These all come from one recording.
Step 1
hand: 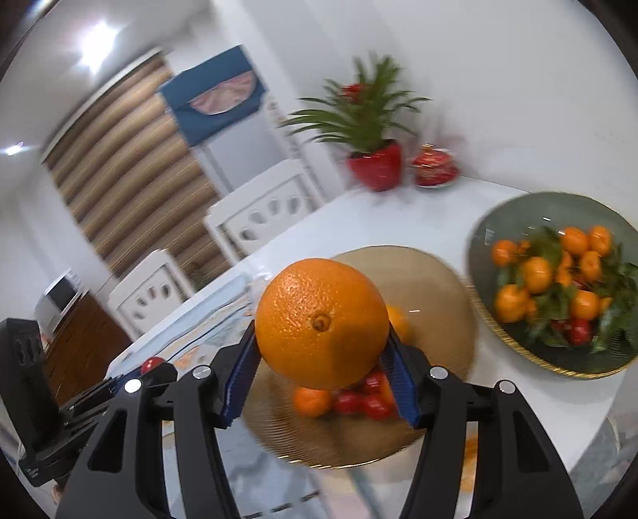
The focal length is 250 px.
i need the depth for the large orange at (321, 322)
9.2 cm

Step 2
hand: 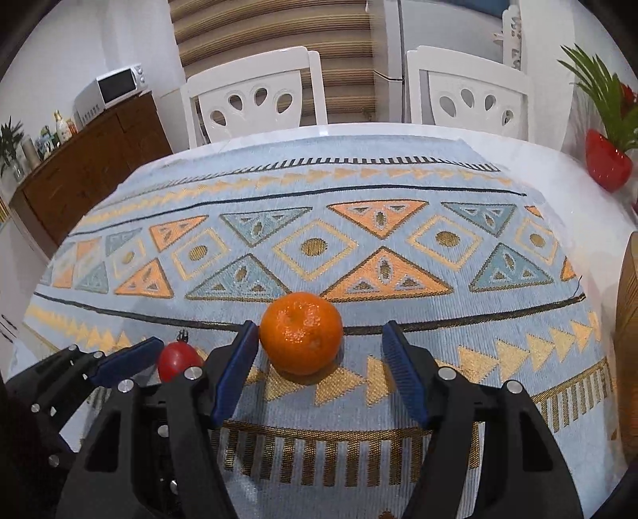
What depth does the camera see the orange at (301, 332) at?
10.7 cm

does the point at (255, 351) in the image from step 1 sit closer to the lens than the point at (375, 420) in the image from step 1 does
yes

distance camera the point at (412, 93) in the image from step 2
40.6 cm

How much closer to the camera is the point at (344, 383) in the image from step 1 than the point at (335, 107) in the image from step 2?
127.9 cm

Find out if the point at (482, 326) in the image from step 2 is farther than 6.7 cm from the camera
yes

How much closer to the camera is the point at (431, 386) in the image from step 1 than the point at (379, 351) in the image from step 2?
5.6 cm

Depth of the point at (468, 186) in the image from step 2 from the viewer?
20.4 cm

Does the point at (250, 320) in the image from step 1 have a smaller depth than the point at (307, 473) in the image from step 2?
no

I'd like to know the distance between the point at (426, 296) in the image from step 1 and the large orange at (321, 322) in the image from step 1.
21.7 cm

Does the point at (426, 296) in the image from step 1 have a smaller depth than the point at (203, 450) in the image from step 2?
no

